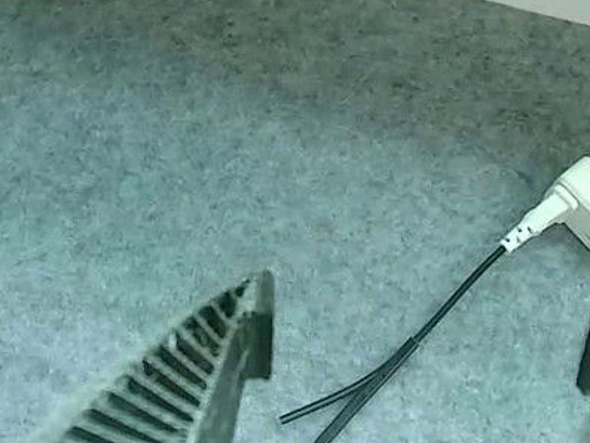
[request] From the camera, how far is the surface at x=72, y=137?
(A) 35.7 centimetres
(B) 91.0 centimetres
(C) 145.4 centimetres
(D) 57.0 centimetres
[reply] (A)
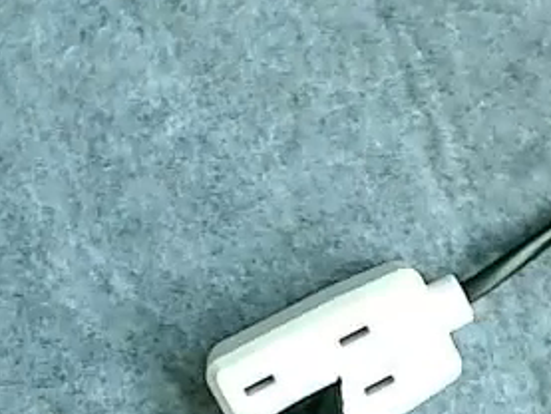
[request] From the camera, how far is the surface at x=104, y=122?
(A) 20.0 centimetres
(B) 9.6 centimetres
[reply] (A)
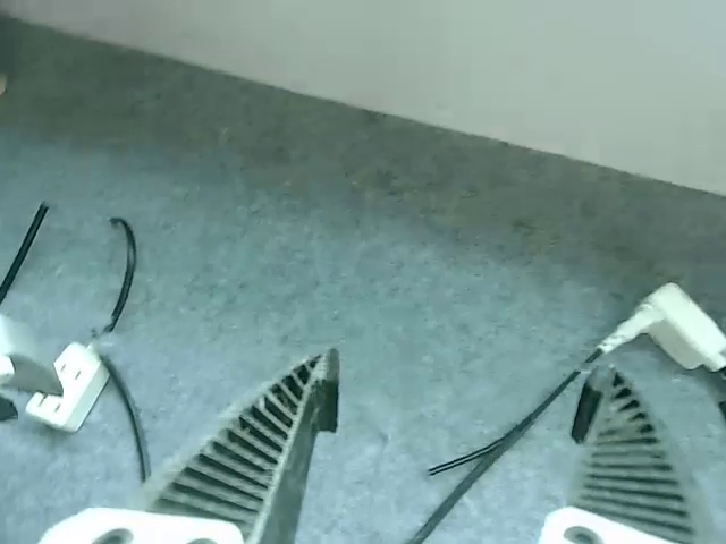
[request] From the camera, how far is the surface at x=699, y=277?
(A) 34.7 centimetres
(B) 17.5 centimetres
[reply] (A)
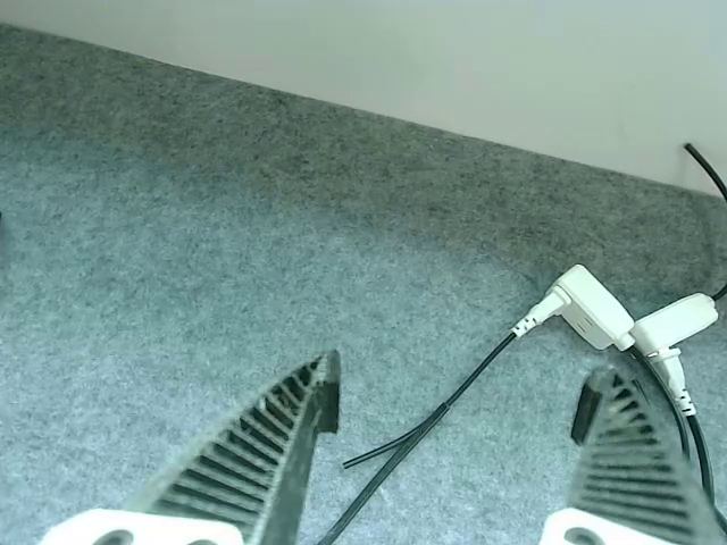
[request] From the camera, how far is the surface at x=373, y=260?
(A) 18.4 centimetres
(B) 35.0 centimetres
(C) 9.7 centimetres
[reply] (B)
